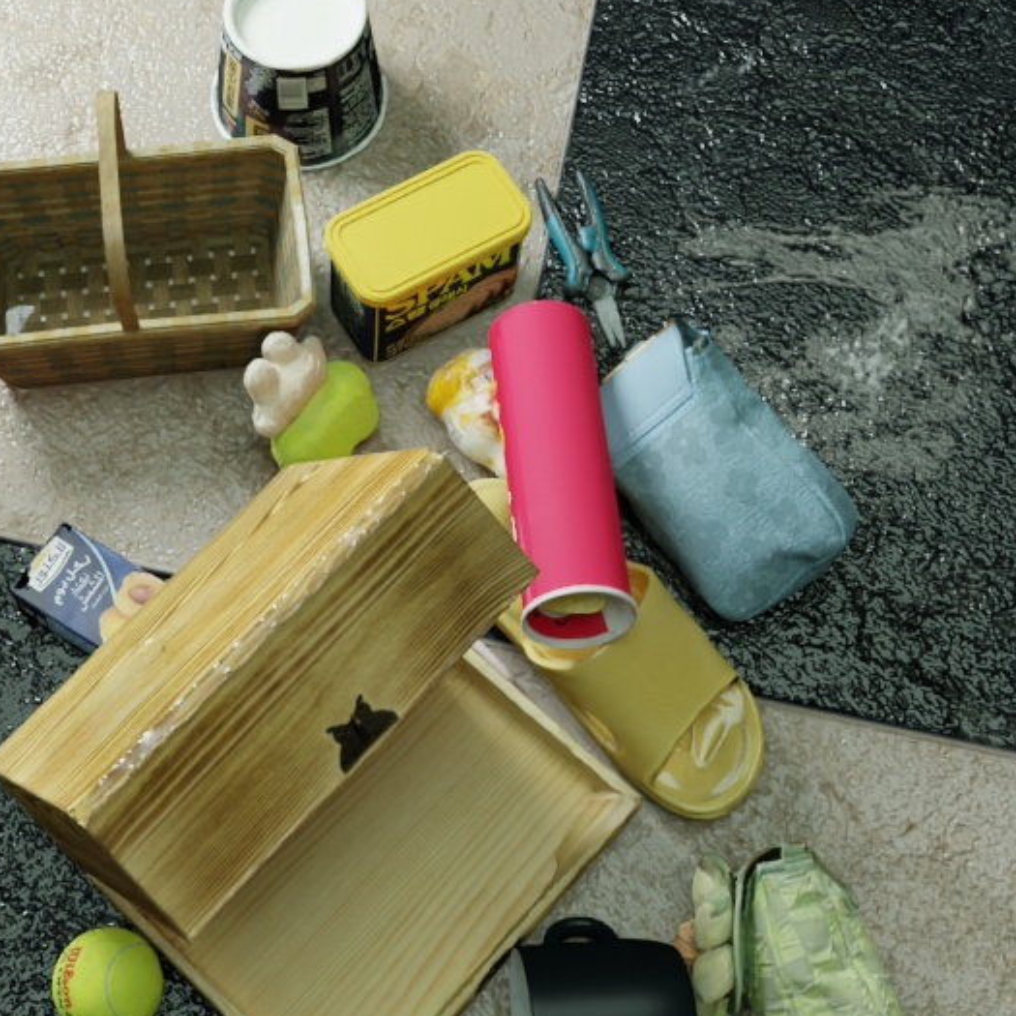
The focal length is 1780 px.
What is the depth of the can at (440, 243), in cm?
124.4
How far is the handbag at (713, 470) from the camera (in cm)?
117.5
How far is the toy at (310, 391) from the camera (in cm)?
120.5
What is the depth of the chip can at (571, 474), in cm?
111.7
